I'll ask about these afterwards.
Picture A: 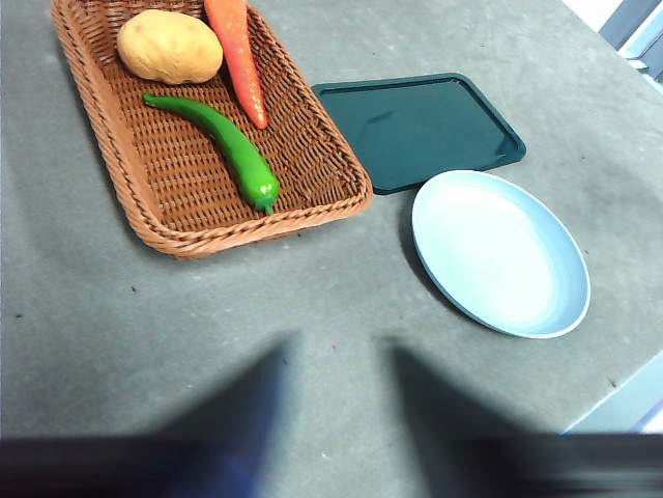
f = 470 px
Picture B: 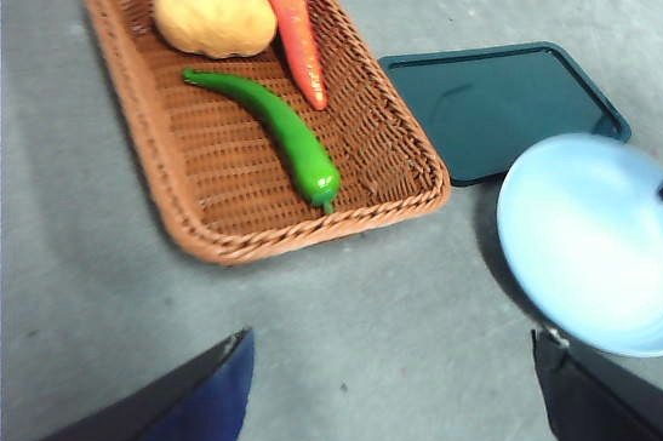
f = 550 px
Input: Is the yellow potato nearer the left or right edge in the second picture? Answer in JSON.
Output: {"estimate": "left"}
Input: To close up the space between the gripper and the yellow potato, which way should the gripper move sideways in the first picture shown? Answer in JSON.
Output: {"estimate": "left"}
